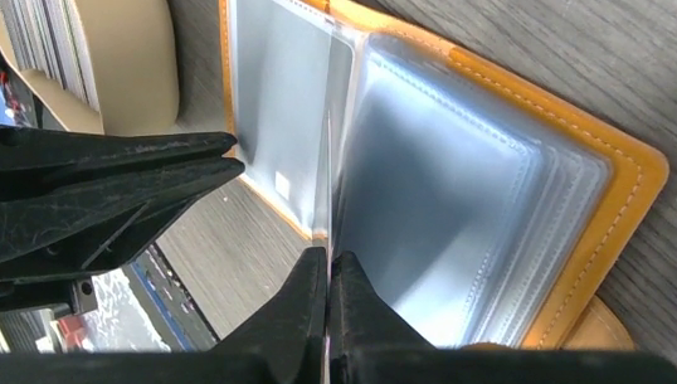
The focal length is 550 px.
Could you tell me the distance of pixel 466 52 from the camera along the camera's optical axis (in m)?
0.135

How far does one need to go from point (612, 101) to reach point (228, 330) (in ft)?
0.935

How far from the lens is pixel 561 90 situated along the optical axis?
122mm

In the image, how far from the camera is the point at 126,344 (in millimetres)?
591

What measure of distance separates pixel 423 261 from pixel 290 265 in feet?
0.358

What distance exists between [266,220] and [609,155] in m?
0.168

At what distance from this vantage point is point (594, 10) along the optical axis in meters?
0.111

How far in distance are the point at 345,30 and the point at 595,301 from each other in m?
0.098

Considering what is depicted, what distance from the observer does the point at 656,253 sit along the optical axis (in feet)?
0.390

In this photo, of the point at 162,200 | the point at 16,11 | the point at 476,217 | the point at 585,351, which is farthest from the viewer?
the point at 16,11

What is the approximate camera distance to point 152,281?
17.22 inches

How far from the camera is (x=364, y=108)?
14.9cm

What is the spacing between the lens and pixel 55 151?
0.636ft

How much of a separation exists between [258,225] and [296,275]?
14.3 cm

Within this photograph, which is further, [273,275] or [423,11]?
[273,275]

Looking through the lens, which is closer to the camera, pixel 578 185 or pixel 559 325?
pixel 578 185

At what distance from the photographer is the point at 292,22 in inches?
6.72

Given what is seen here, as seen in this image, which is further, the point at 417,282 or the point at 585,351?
the point at 417,282

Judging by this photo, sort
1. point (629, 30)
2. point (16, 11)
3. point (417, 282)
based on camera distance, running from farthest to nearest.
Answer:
point (16, 11) > point (417, 282) > point (629, 30)

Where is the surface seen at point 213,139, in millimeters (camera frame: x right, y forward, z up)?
(-50, 217, 21)

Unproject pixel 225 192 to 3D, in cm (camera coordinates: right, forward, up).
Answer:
(-5.7, 27.5, 0.0)

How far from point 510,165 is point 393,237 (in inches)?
1.85

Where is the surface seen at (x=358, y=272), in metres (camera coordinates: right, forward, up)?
(0.004, 0.121, -0.018)
